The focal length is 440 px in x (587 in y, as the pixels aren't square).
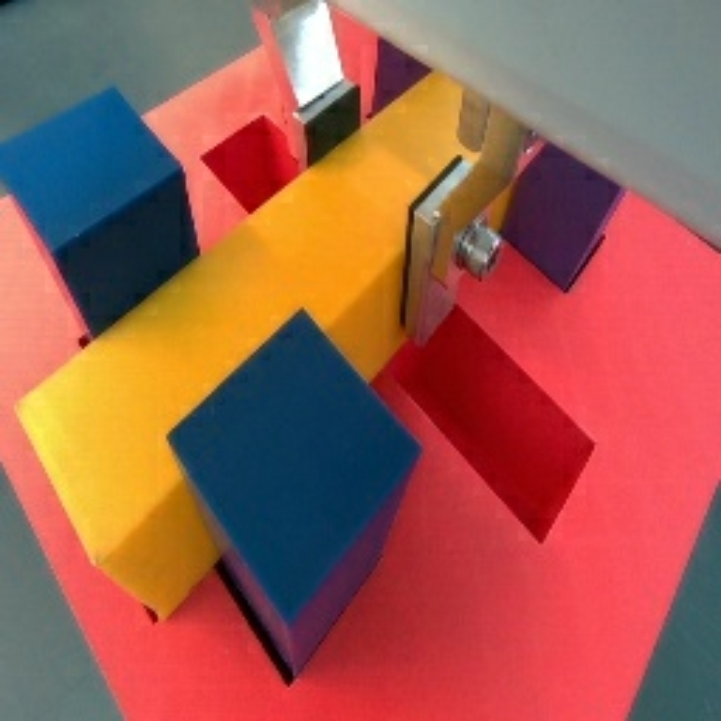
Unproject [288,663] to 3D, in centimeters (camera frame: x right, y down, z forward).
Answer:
(-1.4, 5.1, 9.8)

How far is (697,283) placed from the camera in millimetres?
171

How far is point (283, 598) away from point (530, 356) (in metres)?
0.116

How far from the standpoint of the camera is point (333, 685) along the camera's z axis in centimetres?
10.6

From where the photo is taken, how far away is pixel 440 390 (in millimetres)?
186

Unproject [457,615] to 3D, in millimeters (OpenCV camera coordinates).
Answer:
(28, 50, 115)

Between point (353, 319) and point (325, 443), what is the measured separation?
4.3 centimetres

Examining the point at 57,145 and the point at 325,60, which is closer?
the point at 57,145

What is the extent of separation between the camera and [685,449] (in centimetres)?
14.0

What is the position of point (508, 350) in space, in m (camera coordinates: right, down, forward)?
(0.054, -0.002, 0.151)

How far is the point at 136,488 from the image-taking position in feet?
0.279

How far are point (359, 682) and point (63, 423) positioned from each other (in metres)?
0.080

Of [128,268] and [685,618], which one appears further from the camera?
[685,618]

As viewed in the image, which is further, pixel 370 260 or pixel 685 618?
pixel 685 618

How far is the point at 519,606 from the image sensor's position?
0.117 m

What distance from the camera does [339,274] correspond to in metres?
0.111

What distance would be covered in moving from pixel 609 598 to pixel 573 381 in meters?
0.052

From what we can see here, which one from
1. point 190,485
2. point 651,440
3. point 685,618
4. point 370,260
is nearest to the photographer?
point 190,485

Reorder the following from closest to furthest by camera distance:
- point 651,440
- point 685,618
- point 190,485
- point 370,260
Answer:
point 190,485 → point 370,260 → point 651,440 → point 685,618

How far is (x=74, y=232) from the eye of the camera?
0.285ft

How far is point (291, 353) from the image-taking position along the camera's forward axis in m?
0.080

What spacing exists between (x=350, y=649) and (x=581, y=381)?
0.327 ft

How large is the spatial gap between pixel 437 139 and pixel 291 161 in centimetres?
8.1
